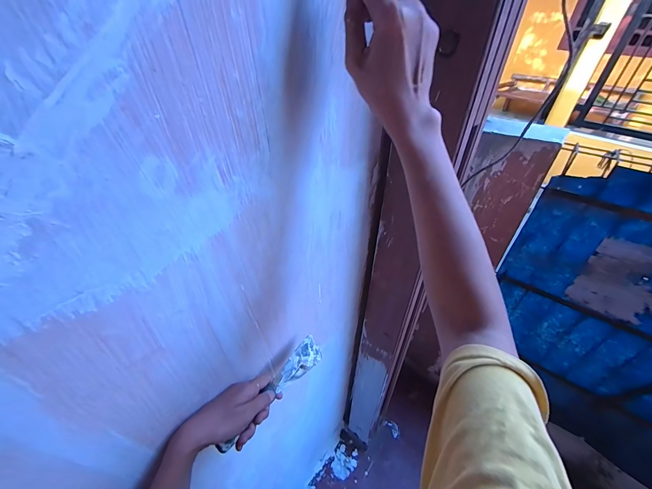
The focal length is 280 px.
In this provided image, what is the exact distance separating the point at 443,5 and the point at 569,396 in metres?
1.436

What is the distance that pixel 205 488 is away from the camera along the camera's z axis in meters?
0.487

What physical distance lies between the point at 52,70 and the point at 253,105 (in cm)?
13.7

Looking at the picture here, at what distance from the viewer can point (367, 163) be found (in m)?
0.466

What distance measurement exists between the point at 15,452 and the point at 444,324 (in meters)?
0.377

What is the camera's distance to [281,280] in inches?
15.98

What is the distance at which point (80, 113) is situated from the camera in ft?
0.551

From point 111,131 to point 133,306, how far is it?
14.5 centimetres

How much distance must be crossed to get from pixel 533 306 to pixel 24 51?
4.204 feet

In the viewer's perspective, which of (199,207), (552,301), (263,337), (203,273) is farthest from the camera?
(552,301)

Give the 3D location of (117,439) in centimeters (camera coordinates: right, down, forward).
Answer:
(-20.7, 19.4, 28.0)

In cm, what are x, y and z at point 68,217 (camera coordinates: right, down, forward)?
(-16.8, -1.8, 18.5)

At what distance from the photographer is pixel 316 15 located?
273 millimetres

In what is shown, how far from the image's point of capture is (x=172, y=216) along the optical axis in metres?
0.239

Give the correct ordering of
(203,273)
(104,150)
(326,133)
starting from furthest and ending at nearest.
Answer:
(326,133)
(203,273)
(104,150)

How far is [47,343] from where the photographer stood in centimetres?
20.4

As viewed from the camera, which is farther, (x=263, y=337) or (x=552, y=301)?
(x=552, y=301)

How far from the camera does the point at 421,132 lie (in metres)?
0.261

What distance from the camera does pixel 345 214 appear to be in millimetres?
475

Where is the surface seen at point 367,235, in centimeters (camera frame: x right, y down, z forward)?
(8.5, -1.8, 58.6)

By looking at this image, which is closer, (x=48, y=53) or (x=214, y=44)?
(x=48, y=53)

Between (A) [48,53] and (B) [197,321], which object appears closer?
(A) [48,53]

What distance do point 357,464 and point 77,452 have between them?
136.6 cm
